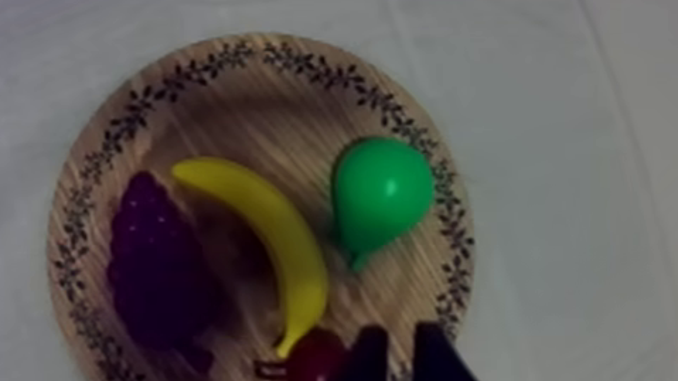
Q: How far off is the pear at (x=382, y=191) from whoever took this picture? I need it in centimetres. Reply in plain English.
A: The range from the camera to the pear at (x=382, y=191) is 34.2 centimetres.
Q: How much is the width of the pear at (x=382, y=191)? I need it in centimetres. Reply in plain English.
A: The breadth of the pear at (x=382, y=191) is about 7.5 centimetres.
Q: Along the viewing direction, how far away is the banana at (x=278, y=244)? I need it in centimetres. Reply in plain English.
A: The range from the camera to the banana at (x=278, y=244) is 33.9 centimetres.
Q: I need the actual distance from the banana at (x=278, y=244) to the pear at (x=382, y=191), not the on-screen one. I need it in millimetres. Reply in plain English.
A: The estimated distance from the pear at (x=382, y=191) to the banana at (x=278, y=244) is 74 millimetres.
